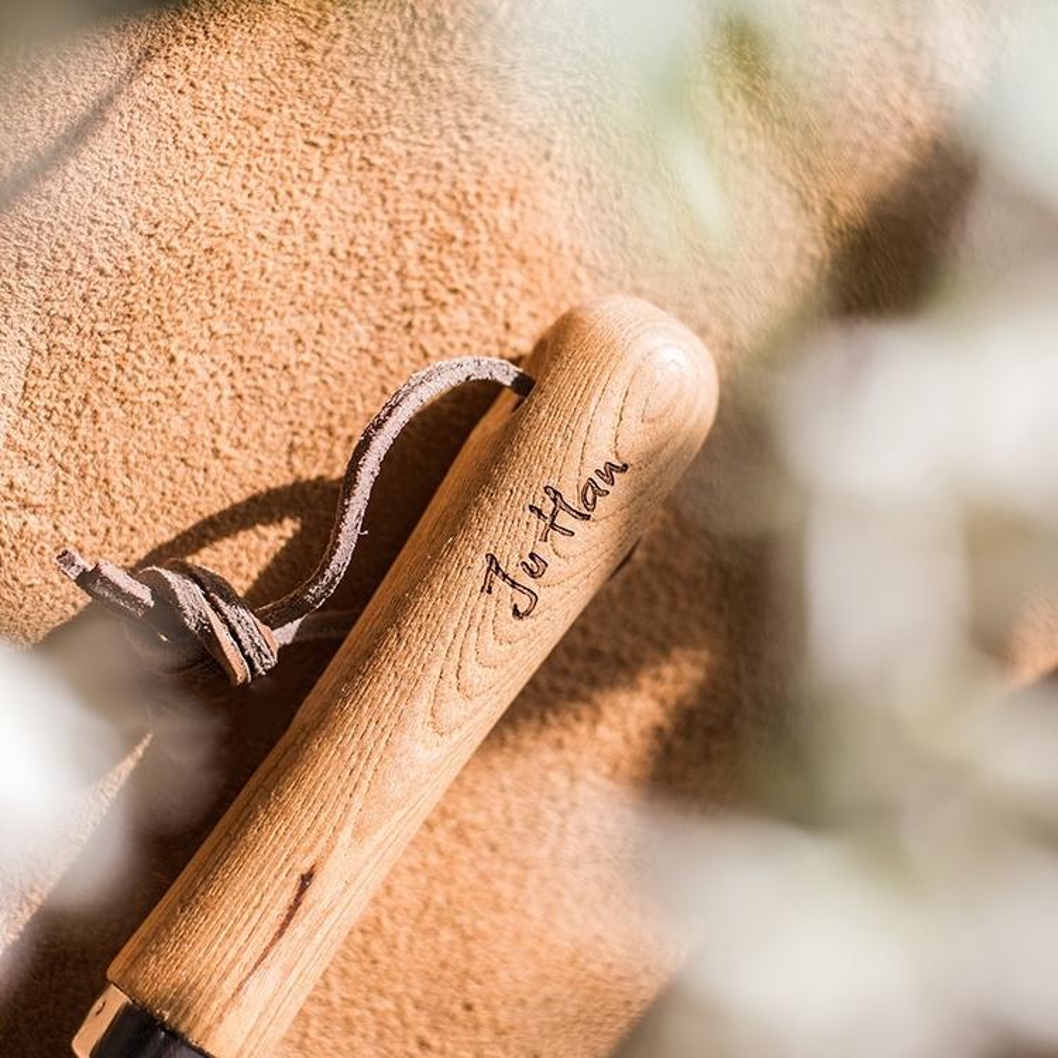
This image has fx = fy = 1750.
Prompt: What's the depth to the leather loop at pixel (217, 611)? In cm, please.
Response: 26.9 cm

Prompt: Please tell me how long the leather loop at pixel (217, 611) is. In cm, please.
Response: 7.3 cm

